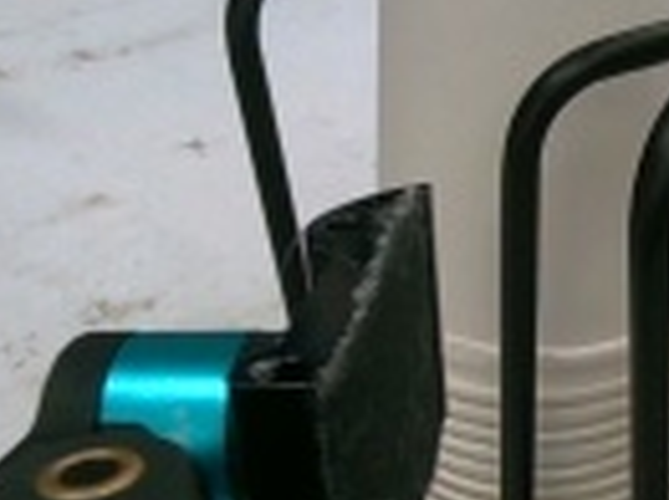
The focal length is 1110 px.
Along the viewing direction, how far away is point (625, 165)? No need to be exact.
around 8 in

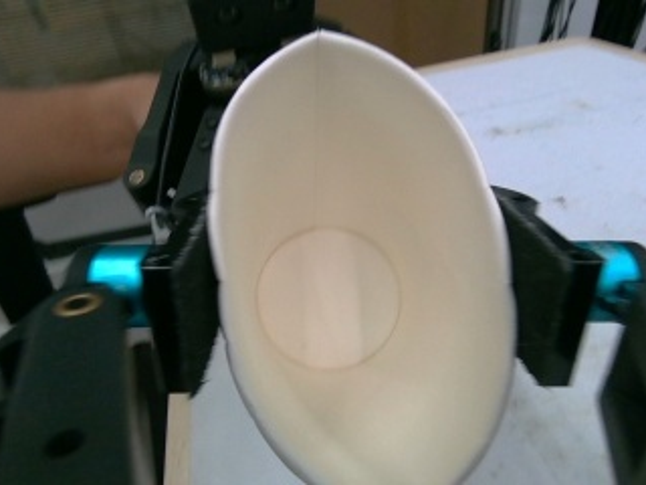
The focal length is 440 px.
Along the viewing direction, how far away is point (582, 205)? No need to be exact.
around 12 in

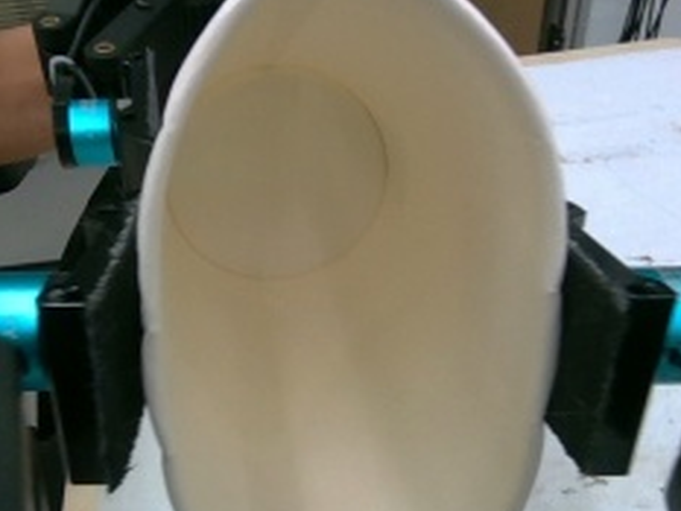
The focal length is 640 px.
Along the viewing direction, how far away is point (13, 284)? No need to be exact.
around 3 in

